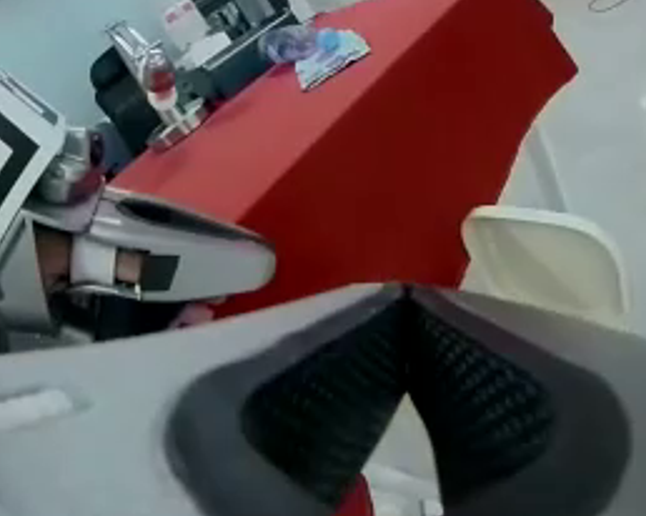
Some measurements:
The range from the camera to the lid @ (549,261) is 0.39 m.
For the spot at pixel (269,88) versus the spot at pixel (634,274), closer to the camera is the spot at pixel (269,88).
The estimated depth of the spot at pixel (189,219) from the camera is 0.23 m.
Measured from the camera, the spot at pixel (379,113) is 0.39 m away.
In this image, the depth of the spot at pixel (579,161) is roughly 1.08 m.
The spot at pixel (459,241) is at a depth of 0.50 m.
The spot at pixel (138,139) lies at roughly 2.12 m from the camera.
